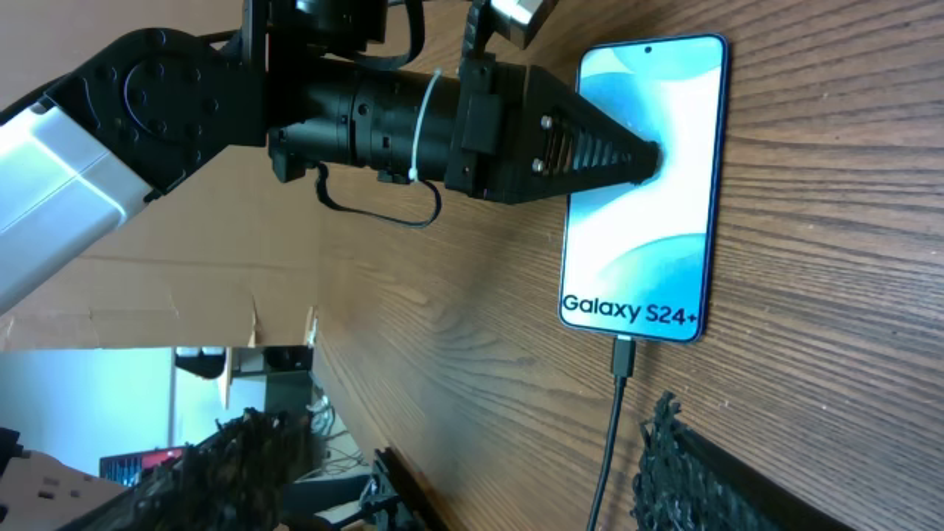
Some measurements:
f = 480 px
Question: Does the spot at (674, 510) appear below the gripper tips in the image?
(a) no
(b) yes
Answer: b

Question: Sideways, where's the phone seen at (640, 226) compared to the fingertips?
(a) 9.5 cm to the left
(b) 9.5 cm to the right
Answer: b

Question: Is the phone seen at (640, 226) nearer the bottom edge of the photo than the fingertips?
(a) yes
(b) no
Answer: b

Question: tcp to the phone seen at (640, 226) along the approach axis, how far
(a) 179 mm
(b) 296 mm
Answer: a

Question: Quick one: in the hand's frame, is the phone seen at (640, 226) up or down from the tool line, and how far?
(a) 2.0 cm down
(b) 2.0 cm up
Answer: a

